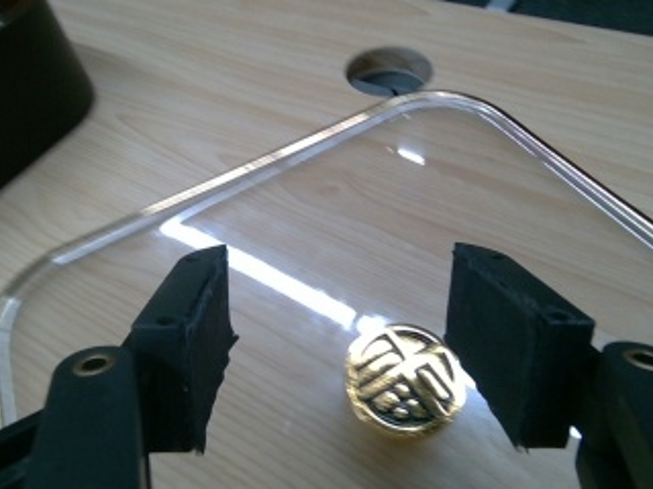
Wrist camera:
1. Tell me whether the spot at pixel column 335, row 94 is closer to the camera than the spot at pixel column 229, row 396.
no
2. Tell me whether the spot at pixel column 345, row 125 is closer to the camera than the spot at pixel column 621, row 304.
no
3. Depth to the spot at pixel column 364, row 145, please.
22.3 cm
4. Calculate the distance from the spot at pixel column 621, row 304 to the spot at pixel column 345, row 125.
14.4 cm
